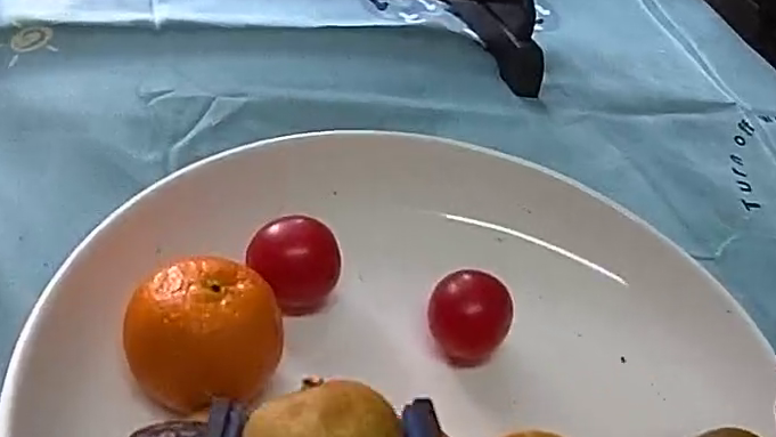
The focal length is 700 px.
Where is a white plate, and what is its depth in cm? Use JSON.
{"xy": [626, 351], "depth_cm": 24.9}
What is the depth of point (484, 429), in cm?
21.7
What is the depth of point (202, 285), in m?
0.189
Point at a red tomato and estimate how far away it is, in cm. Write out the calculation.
Position in the image: (291, 253)
Opposite edges: (268, 223), (327, 296)
Apparent span = √((327 − 268)² + (296 − 223)²) = 94 px
Real span ≈ 3.1 cm
Depth = focal length × real span / apparent span = 700 × 3.1 / 94 = 23.1 cm
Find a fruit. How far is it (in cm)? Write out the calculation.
Position in the image: (202, 331)
Opposite edges: (125, 348), (280, 317)
Apparent span = √((280 − 125)² + (348 − 317)²) = 158 px
Real span ≈ 4.4 cm
Depth = focal length × real span / apparent span = 700 × 4.4 / 158 = 19.5 cm
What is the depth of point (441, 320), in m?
0.227
